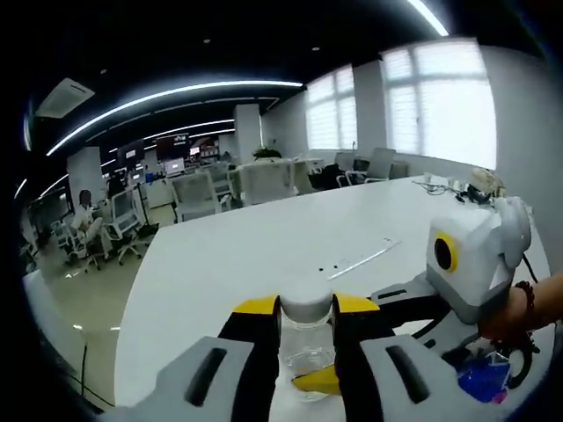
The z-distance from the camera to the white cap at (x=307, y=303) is 10 centimetres.
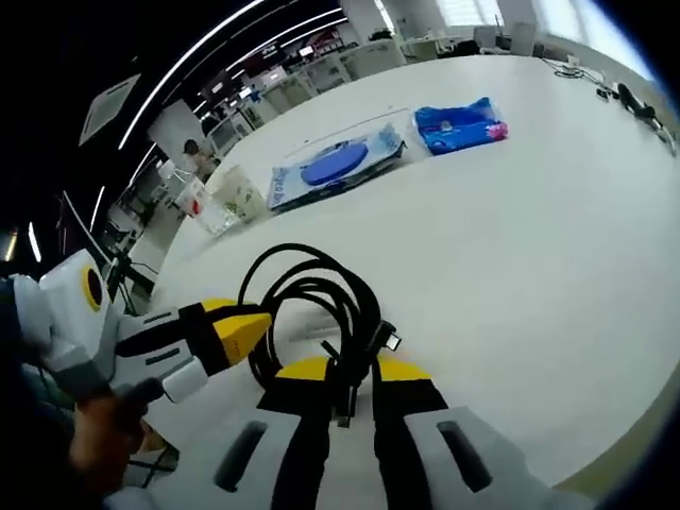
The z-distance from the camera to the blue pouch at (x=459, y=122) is 25 centimetres.
